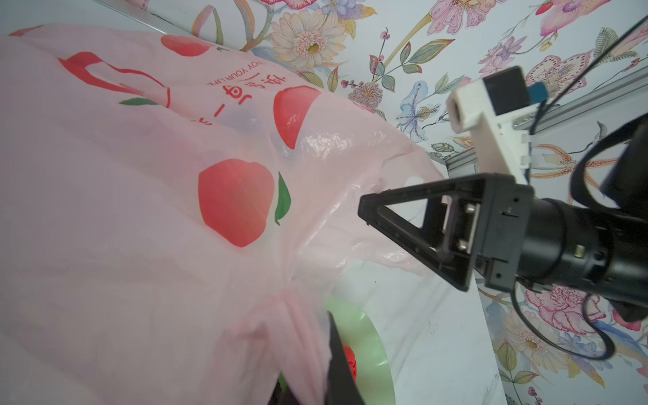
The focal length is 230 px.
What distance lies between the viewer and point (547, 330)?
58.1cm

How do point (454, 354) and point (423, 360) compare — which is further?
point (454, 354)

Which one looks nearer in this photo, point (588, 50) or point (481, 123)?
point (481, 123)

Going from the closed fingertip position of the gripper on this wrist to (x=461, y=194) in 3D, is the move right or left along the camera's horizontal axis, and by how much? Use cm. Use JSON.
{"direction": "right", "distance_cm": 8.5}

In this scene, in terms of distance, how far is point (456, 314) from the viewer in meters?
0.556

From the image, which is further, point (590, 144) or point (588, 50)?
point (590, 144)

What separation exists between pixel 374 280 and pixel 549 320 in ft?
1.725

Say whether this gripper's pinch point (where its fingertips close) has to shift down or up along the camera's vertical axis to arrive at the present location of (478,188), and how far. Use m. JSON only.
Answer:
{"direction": "up", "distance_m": 0.056}

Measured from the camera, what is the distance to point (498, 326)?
0.665m

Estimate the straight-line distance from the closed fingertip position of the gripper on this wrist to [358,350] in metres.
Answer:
0.281

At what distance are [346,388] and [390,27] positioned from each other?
508 millimetres

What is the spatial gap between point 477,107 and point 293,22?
35.4 centimetres

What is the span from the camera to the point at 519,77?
16.3cm

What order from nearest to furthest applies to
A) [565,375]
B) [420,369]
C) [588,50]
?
[420,369], [588,50], [565,375]

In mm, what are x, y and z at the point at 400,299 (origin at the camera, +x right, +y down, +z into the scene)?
(160, 194, 460)

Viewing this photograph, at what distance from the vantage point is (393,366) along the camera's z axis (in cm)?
40.1

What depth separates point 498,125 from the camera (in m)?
0.168

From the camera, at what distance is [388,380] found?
1.032 feet

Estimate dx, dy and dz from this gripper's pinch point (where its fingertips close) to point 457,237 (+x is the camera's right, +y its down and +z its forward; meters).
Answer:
(0.084, -0.028, 0.044)

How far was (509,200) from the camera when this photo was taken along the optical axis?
0.127 meters

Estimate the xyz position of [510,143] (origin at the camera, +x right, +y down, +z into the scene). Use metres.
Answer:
(0.140, -0.037, 0.167)

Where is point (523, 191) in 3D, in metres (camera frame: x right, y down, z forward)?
(0.119, -0.003, 0.133)

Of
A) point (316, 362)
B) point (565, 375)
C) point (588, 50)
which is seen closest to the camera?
point (316, 362)

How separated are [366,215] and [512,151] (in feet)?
0.379

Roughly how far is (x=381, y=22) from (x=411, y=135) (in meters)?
0.366

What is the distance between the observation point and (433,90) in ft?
1.830

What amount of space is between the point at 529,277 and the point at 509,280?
0.045 meters
